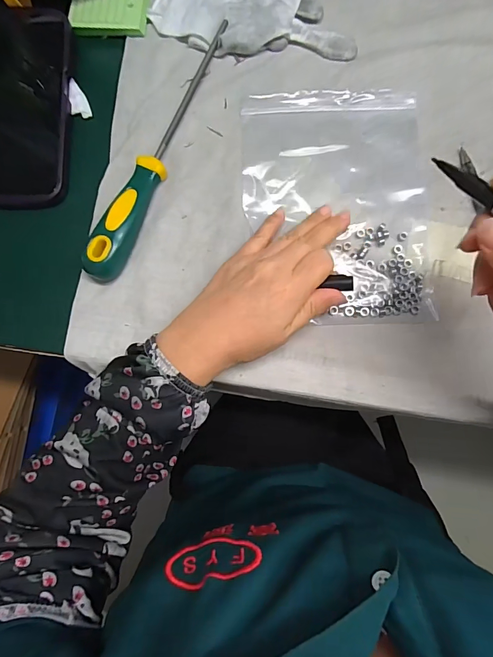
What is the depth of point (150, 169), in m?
0.29
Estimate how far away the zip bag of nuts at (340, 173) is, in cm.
29.9
